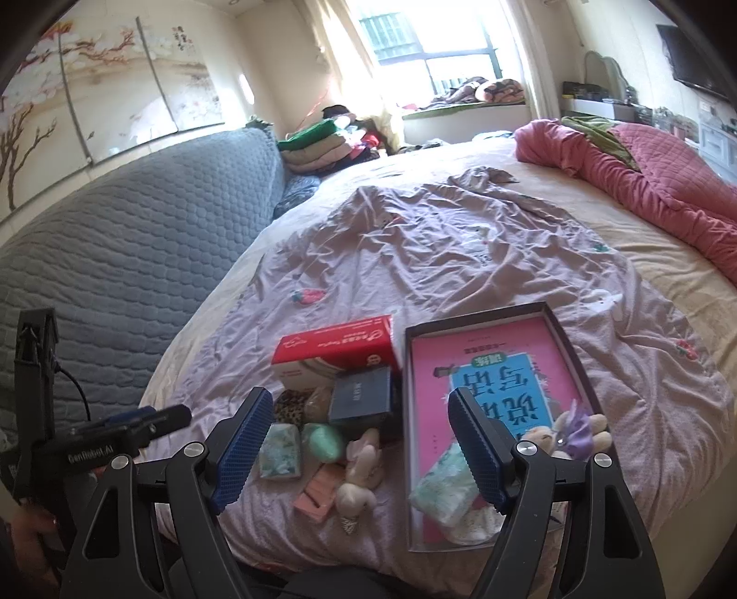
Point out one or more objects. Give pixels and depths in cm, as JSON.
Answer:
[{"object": "dark-rimmed tray", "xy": [560, 339], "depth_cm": 32.1}, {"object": "rabbit", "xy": [362, 475], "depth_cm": 25.9}]

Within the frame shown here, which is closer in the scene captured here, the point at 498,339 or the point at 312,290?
the point at 498,339

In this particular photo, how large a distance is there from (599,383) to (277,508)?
0.426m

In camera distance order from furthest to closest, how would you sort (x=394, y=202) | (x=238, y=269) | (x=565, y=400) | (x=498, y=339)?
(x=238, y=269)
(x=394, y=202)
(x=498, y=339)
(x=565, y=400)

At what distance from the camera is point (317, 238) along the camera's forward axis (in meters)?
0.773

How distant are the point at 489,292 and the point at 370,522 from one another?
37.4cm

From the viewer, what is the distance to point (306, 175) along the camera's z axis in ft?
5.708

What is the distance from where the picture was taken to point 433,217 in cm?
73.7

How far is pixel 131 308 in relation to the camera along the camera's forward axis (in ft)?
1.877

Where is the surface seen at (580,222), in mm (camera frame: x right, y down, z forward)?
(530, -227, 518)

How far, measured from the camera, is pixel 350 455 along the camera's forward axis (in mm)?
278

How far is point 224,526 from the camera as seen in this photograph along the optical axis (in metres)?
0.272

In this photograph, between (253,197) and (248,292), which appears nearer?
(248,292)

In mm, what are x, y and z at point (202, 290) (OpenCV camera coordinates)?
(-535, -82, 839)

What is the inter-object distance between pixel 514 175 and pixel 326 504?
42.93 inches

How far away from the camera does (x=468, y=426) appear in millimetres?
91

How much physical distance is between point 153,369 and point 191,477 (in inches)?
29.02

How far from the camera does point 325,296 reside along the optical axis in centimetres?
61.3
